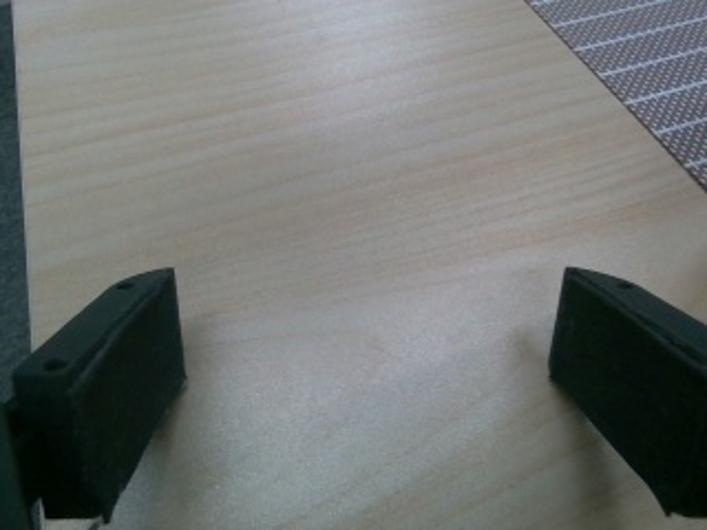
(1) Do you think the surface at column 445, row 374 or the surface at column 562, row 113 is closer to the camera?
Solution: the surface at column 445, row 374
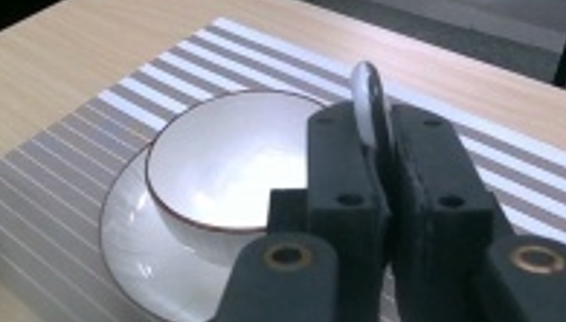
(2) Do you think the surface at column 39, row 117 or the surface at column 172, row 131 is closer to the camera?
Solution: the surface at column 172, row 131
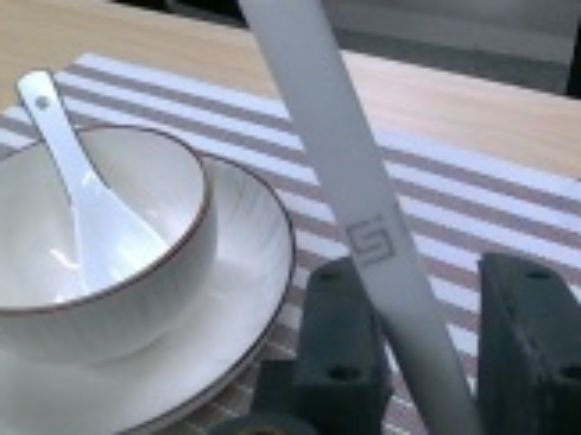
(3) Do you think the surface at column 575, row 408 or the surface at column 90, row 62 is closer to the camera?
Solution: the surface at column 575, row 408
